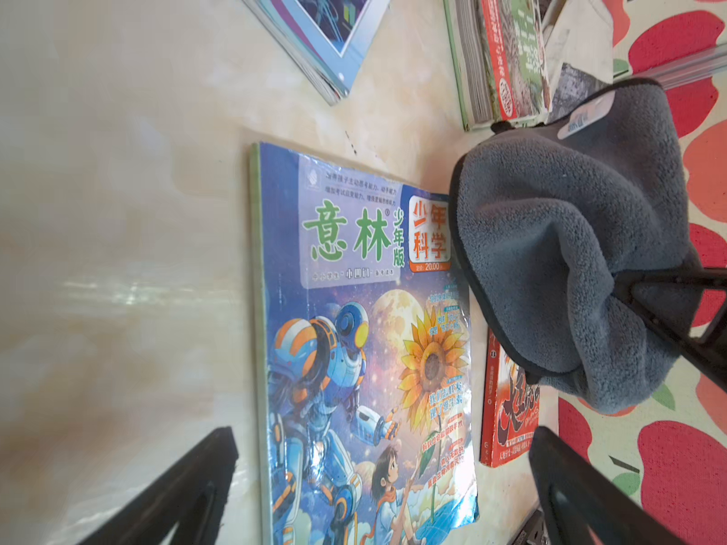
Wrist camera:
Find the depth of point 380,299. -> Estimated at 0.196 m.
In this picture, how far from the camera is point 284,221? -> The depth is 0.148 m.
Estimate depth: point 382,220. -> It's 0.199 m away.
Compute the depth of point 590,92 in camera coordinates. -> The depth is 0.475 m.
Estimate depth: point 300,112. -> It's roughly 0.166 m from the lens.
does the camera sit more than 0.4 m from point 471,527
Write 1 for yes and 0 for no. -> 0
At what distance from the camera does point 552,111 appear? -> About 0.470 m.
